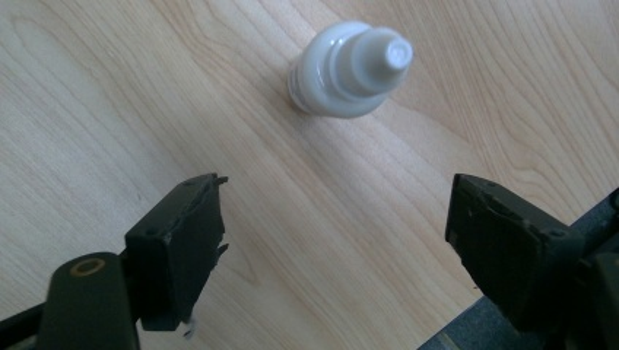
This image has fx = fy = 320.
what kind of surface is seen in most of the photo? it's a pale surface with a wood-grain look.
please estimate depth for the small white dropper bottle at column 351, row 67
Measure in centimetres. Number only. 7.9
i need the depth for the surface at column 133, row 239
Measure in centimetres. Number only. 6.3
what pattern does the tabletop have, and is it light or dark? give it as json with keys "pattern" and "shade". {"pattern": "wood grain", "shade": "light"}
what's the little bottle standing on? it's standing on a light wood-grain surface.
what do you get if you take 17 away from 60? 43
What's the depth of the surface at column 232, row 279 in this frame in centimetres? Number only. 15.9
